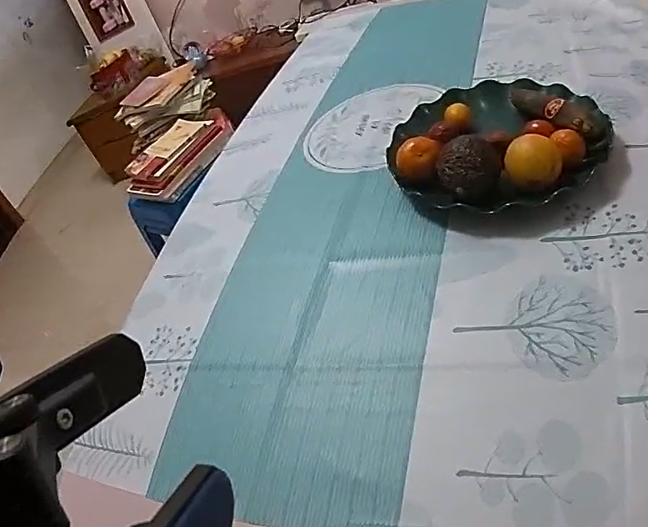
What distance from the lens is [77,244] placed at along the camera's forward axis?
97.47 inches

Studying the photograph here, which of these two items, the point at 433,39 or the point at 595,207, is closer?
the point at 595,207

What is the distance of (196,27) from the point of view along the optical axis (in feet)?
8.128

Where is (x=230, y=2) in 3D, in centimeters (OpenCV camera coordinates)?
(-54.0, -131.9, 233.8)

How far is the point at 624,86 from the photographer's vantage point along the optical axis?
0.538 meters

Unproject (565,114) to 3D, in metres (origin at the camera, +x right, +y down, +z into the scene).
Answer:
(0.239, -0.160, 0.468)

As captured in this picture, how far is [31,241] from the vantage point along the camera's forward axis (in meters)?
2.833

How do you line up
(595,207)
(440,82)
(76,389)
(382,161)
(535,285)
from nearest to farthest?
1. (76,389)
2. (535,285)
3. (595,207)
4. (382,161)
5. (440,82)

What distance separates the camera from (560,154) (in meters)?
0.442

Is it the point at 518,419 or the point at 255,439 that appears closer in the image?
the point at 518,419

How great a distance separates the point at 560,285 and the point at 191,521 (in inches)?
14.09

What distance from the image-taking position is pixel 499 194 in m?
0.460

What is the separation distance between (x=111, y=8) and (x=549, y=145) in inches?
108.50

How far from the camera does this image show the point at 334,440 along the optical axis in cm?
36.6

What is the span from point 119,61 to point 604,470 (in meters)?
2.616

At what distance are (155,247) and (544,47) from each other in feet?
4.049

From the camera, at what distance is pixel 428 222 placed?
1.593ft

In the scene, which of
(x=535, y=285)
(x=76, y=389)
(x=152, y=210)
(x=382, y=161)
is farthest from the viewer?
(x=152, y=210)

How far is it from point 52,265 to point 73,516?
2.405 meters

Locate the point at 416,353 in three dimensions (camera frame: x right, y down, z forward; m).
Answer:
(0.071, 0.070, 0.389)

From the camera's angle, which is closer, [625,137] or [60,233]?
[625,137]

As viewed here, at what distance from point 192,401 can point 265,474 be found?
114mm

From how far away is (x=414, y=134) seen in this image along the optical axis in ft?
1.874
